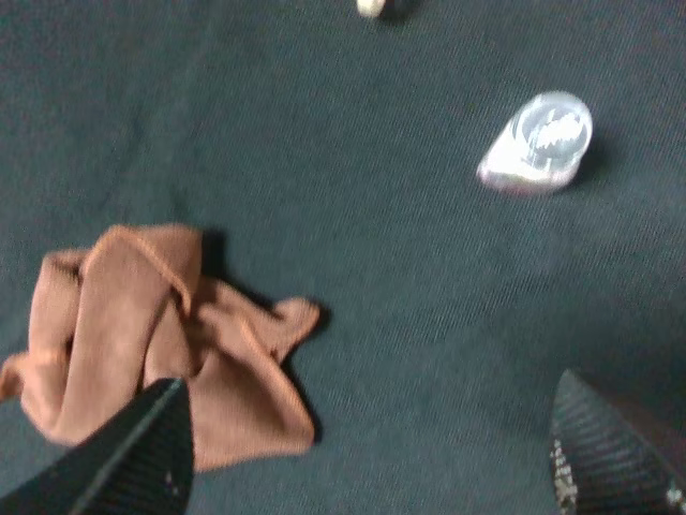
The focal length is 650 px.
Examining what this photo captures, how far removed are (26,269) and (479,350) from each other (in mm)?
260

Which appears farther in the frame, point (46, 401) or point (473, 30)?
point (473, 30)

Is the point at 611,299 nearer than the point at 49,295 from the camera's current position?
No

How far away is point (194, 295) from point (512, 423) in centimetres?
18.4

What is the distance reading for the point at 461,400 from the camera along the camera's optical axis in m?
0.357

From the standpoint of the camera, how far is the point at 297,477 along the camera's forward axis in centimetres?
36.2

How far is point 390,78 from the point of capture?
1.189ft

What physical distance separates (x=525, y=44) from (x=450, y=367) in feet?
0.595

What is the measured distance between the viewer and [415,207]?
36.1 centimetres

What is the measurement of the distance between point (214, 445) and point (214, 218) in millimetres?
124

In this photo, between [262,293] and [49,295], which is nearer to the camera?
[49,295]

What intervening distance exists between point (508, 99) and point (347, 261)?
0.411ft

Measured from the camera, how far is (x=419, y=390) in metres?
0.358

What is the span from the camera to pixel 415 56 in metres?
0.362

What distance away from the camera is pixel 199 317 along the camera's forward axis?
0.339 m

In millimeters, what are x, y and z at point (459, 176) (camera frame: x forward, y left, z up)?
(359, -61, 47)

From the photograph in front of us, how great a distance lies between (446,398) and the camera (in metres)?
0.357

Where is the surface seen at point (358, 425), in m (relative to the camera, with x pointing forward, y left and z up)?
(0.360, -0.005, -0.091)

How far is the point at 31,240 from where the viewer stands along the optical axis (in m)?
0.374

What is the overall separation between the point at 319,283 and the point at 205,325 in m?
0.067

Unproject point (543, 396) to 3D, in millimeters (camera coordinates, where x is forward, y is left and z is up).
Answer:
(354, -106, -73)
